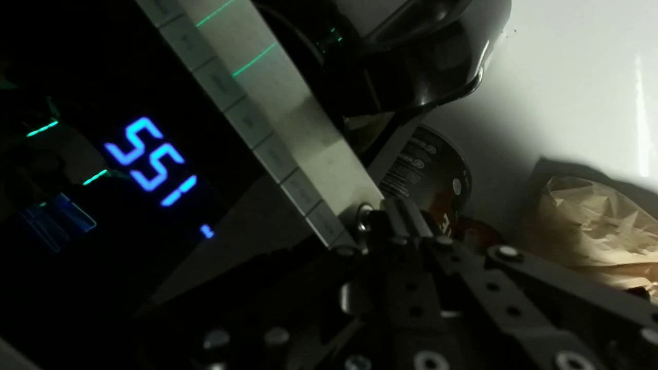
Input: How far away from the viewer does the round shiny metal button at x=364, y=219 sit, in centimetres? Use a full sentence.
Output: Along the camera's viewing axis, the round shiny metal button at x=364, y=219 is 16.7 centimetres out.
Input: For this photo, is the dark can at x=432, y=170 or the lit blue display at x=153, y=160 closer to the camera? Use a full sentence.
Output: Comparing how far the dark can at x=432, y=170 and the lit blue display at x=153, y=160 are from the camera, the nearer is the lit blue display.
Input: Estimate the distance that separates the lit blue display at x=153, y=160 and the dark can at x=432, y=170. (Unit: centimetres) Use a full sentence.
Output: distance from the lit blue display at x=153, y=160 to the dark can at x=432, y=170 is roughly 31.4 centimetres
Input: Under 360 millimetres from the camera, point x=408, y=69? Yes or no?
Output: Yes
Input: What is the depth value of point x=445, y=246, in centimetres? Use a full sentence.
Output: The distance from the camera to point x=445, y=246 is 12.7 centimetres.
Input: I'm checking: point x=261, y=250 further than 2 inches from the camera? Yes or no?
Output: Yes
